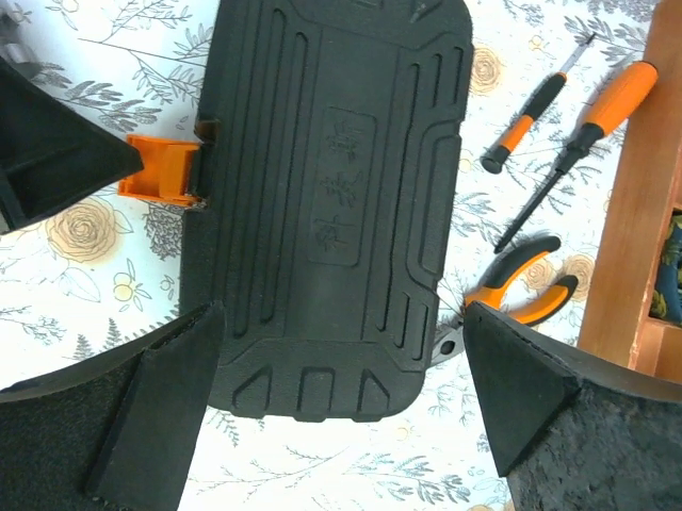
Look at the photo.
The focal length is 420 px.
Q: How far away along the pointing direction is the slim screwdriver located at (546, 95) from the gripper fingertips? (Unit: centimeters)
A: 21.2cm.
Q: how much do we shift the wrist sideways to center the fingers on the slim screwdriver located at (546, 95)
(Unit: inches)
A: Right by 5.9in.
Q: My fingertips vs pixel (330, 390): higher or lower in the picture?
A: Higher.
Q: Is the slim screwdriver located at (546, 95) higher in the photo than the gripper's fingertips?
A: Yes.
